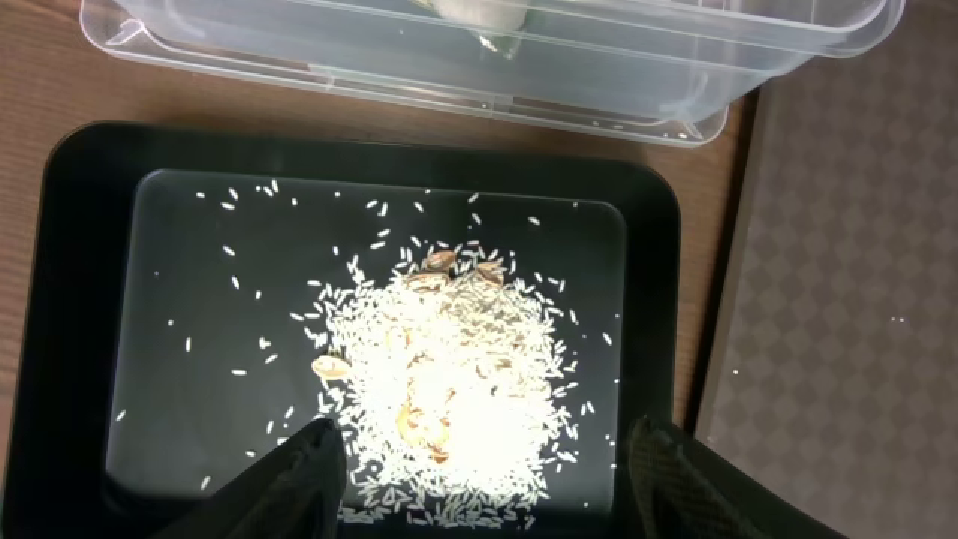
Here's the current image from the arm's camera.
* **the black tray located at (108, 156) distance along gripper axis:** 14.5 cm
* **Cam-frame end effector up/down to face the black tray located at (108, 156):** up
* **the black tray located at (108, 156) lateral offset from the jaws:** left by 16.7 cm
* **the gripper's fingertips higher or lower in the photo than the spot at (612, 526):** higher
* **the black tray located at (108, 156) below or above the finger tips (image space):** above
